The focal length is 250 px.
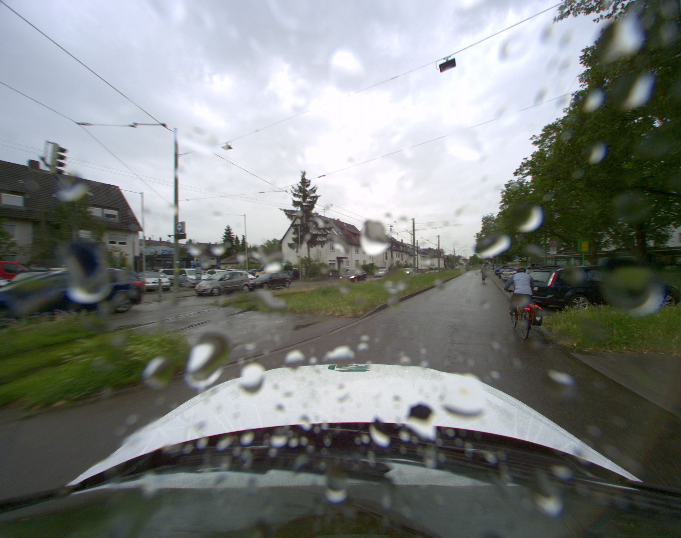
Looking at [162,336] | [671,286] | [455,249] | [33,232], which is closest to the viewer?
[162,336]

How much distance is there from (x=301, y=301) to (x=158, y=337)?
570cm

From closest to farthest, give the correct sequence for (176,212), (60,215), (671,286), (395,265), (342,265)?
(671,286) < (176,212) < (60,215) < (342,265) < (395,265)

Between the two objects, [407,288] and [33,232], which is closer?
[407,288]

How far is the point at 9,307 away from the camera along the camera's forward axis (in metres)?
7.39

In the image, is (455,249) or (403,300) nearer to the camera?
(403,300)

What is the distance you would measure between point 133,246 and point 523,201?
4688cm

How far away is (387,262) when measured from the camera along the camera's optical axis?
70812 mm

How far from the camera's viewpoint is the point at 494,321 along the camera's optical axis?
7441 mm

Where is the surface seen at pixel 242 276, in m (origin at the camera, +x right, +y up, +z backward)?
(-7.46, -0.65, -18.51)

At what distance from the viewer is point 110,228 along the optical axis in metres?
31.3

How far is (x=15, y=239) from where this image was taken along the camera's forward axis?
24945mm

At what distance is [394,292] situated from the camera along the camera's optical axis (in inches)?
501

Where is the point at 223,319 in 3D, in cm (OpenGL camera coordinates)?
(-367, -154, -767)

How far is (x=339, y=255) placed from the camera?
46.6 m

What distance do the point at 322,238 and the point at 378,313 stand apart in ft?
98.8

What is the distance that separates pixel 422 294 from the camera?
13.6 m

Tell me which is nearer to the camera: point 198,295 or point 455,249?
point 198,295

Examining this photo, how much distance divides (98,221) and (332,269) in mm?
29560

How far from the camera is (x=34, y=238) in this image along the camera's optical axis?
2454cm

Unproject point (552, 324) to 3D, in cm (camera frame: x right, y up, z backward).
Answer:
(525, -141, -645)

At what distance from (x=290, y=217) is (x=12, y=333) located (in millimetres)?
29695

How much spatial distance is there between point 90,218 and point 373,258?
5451cm
